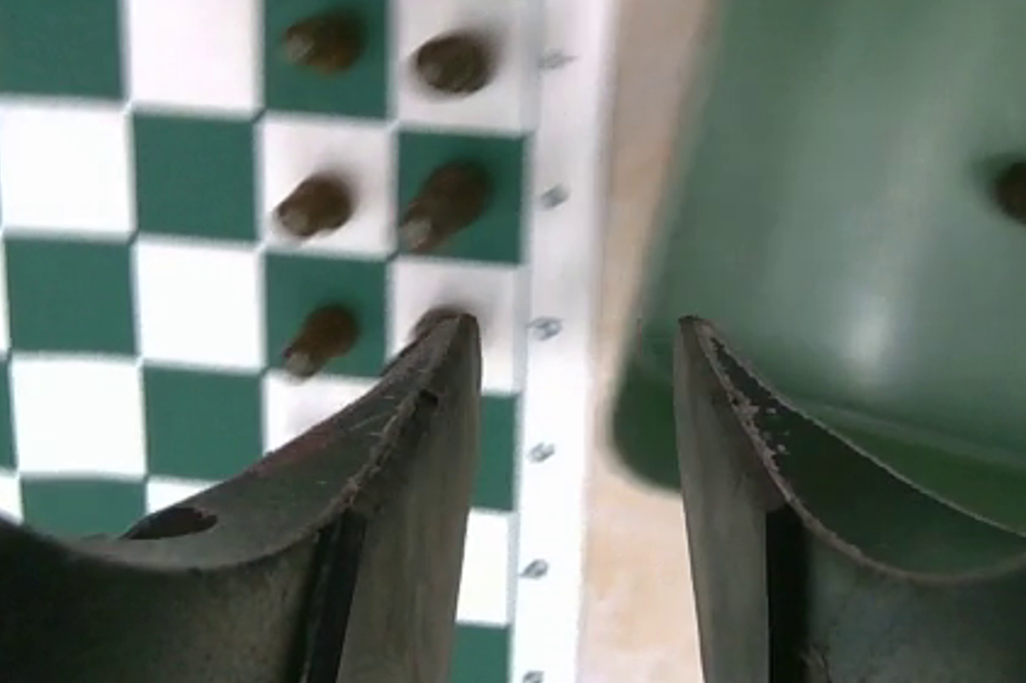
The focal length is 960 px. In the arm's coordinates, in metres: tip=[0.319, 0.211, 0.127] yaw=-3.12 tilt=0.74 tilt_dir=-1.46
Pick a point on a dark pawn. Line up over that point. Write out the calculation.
Dark pawn: pixel (329, 329)
Where the gripper would land: (616, 228)
Offset right in the image ≈ -0.077 m
Offset up in the image ≈ -0.027 m
Image right, in the arm's axes = (cos(yaw), sin(yaw)) = (cos(-3.12), sin(-3.12)) = (-1.000, -0.022)
Image up, in the arm's axes = (-sin(yaw), cos(yaw)) = (0.022, -1.000)
Move = offset right * image right + offset up * image up = -0.077 * (-1.000, -0.022) + (-0.027) * (0.022, -1.000) = (0.076, 0.029) m
Target = tip + move = (0.319, 0.211) + (0.076, 0.029) = (0.395, 0.240) m
Length of the move = sqrt(0.076^2 + 0.029^2) = 0.081 m
Lined up to begin with (within 0.02 m)? 0.081 >= 0.02, so no
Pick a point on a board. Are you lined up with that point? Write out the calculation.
Board: pixel (76, 105)
Where the gripper would land: (616, 228)
Offset right in the image ≈ -0.148 m
Offset up in the image ≈ 0.031 m
Image right, in the arm's axes = (cos(yaw), sin(yaw)) = (cos(-3.12), sin(-3.12)) = (-1.000, -0.022)
Image up, in the arm's axes = (-sin(yaw), cos(yaw)) = (0.022, -1.000)
Move = offset right * image right + offset up * image up = -0.148 * (-1.000, -0.022) + 0.031 * (0.022, -1.000) = (0.149, -0.028) m
Target = tip + move = (0.319, 0.211) + (0.149, -0.028) = (0.468, 0.183) m
Length of the move = sqrt(0.149^2 + (-0.028)^2) = 0.152 m
Lined up (within 0.02 m)? 0.152 >= 0.02, so no
